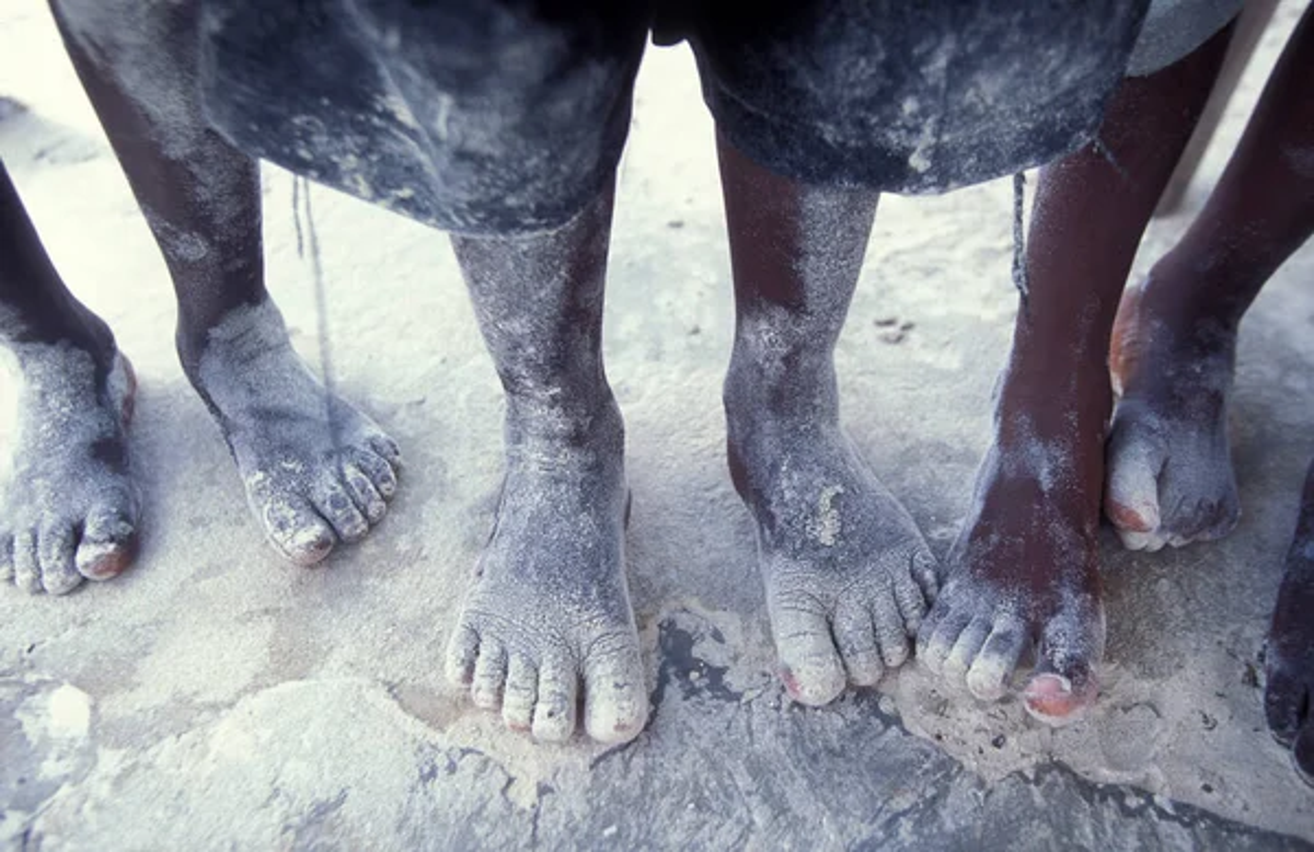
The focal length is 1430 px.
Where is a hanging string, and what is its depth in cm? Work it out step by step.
Pixel: (320, 294)
Edges: (298, 178), (338, 445)
Span in the image = sqrt((338 - 298)**2 + (445 - 178)**2) = 270 px
Real span ~ 15.0 cm
Depth = focal length * real span / span in the image = 1430 * 15.0 / 270 = 79.4 cm
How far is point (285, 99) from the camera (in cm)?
38.3
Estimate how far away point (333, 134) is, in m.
0.388
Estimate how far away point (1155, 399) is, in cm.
59.4
